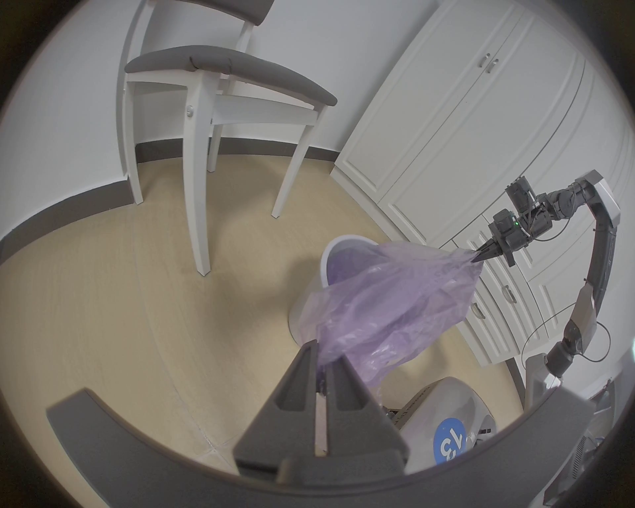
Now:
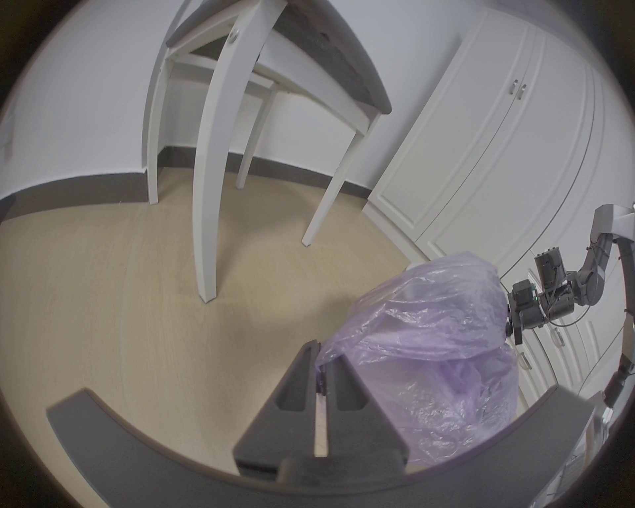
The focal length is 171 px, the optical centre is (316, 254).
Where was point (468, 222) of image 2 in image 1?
[424, 187]
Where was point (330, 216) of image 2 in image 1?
[297, 186]
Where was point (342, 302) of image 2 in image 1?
[307, 261]
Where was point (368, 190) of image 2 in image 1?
[336, 153]
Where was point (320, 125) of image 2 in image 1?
[282, 98]
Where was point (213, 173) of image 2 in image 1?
[199, 196]
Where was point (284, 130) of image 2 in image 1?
hidden
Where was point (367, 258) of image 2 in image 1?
[331, 222]
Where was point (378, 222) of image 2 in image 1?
[344, 186]
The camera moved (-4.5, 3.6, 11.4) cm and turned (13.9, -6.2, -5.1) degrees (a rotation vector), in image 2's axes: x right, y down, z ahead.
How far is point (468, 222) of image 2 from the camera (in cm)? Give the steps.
Same point in image 1: (424, 187)
Lens distortion: too large to triangulate
Estimated depth ≈ 58.6 cm
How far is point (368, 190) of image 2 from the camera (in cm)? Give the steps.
Same point in image 1: (336, 153)
Lens distortion: too large to triangulate
Estimated depth ≈ 126.5 cm
